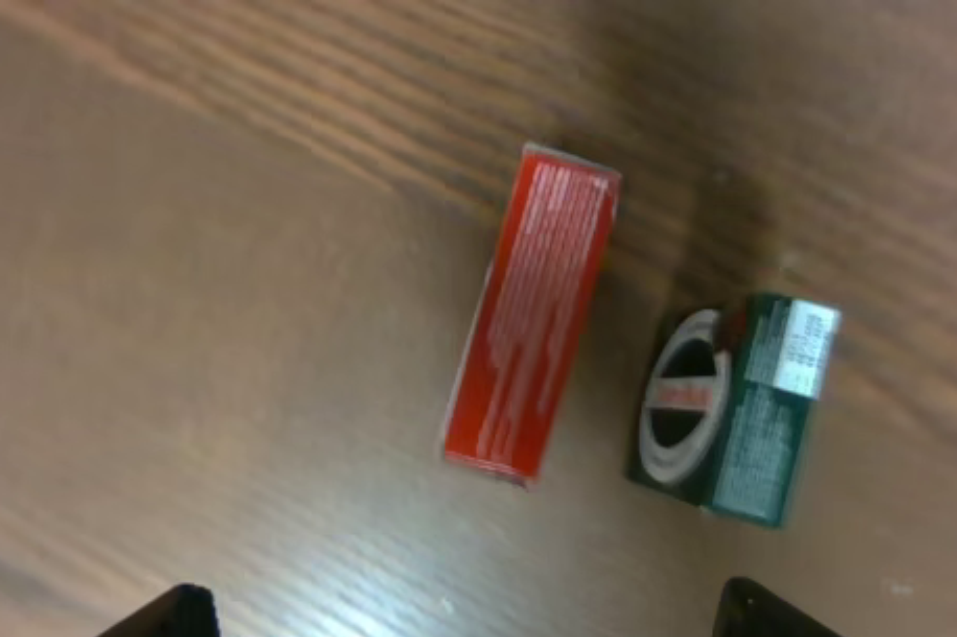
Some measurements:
**Question:** Which horizontal direction in the frame leads the red box located at (563, 199) to the dark green box located at (734, 379)?
**Answer:** Right.

**Question:** Picture-wise, does getting the red box located at (563, 199) to the dark green box located at (734, 379) require moving it down or up?
**Answer:** Down.

**Question:** Is the red box located at (563, 199) too wide to grasp if the fingers open to 6.4cm?
**Answer:** No.

